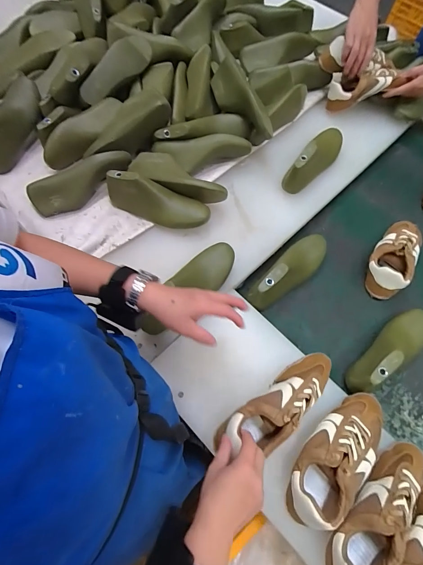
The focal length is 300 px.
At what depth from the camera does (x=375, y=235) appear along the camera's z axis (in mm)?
765

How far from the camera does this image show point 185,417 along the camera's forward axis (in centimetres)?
52.4

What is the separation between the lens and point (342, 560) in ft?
1.319

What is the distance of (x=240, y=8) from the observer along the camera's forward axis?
0.939 meters

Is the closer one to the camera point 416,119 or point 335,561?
point 335,561

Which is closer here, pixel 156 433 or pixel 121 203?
pixel 156 433

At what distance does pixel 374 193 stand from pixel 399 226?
0.136 m

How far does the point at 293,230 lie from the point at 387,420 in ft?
1.443

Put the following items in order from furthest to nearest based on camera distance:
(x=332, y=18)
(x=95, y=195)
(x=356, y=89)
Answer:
(x=332, y=18), (x=356, y=89), (x=95, y=195)

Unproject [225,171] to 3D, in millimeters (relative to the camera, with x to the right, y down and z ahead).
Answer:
(35, -283, 764)

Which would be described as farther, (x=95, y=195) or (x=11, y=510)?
(x=95, y=195)

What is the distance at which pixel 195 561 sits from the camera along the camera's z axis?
30.3 centimetres

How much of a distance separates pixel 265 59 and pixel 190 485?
1150 millimetres

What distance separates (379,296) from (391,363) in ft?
0.627

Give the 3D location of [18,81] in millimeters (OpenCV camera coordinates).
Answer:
(-471, -490, 730)

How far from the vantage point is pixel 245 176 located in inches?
30.34

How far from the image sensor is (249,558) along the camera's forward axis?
2.215 ft

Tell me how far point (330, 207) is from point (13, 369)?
786 mm

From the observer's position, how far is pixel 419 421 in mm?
582

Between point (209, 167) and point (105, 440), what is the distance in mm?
689

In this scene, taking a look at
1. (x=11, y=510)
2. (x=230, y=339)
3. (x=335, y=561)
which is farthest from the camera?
(x=230, y=339)

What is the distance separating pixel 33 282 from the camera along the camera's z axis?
243mm

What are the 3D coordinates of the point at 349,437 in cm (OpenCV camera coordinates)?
(21.9, 24.6, 47.5)
